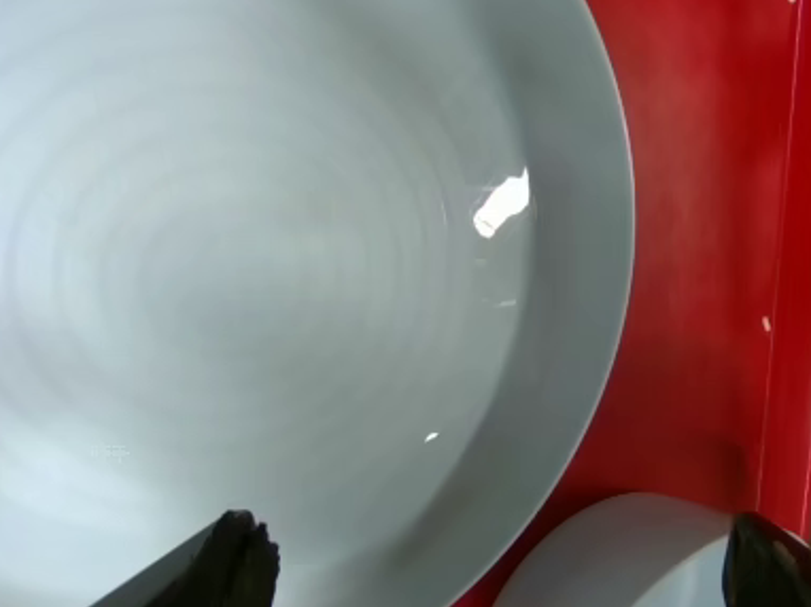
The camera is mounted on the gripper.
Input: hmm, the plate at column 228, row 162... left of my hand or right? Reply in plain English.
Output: The plate at column 228, row 162 lies to the gripper's left.
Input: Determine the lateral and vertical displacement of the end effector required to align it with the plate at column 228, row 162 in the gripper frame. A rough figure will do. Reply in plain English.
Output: To center the plate at column 228, row 162 on the tool axis, the gripper moves 5 cm to the left and 4 cm up.
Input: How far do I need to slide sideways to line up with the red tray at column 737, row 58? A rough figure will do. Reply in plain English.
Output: The side-to-side move that centers the gripper on the red tray at column 737, row 58 is 7 cm to the right.
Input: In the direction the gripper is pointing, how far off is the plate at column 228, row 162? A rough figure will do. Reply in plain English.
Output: The along-axis distance from the fingertips to the plate at column 228, row 162 works out to 6 cm.
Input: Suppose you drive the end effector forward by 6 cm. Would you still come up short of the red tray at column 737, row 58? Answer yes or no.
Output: yes
